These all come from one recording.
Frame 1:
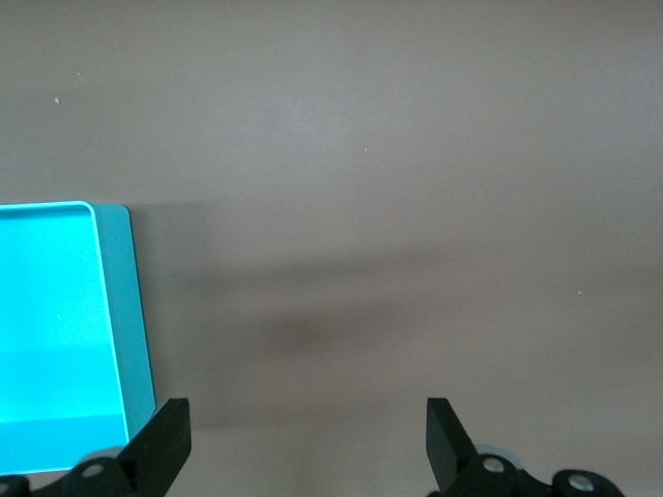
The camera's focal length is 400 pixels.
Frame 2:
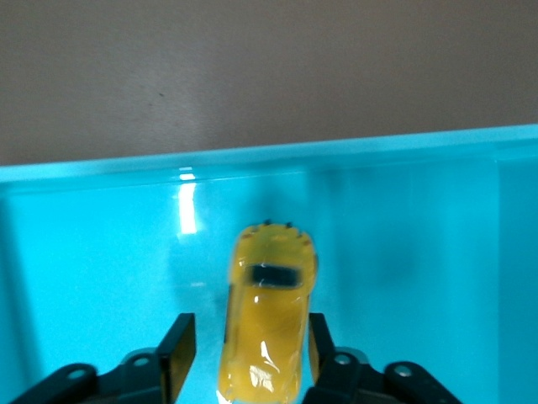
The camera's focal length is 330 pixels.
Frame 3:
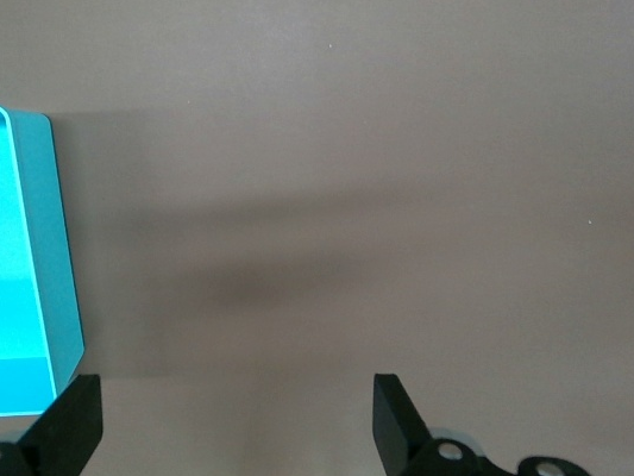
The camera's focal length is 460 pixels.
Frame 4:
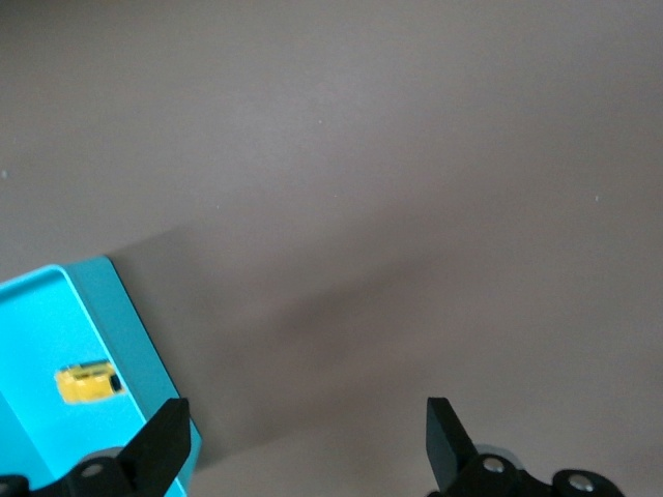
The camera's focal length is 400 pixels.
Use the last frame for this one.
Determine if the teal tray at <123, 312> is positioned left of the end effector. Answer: yep
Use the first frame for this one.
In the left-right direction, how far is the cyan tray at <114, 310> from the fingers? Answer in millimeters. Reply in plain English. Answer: The side-to-side move that centers the gripper on the cyan tray at <114, 310> is 246 mm to the left.
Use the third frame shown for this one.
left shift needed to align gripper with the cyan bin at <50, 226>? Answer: yep
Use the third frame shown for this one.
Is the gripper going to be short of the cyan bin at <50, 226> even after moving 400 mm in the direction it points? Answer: nope
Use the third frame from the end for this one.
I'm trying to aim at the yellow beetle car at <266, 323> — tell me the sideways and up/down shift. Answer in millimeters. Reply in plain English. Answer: The lateral and vertical move bringing the gripper in line with the yellow beetle car at <266, 323> is 8 mm to the right and 8 mm up.
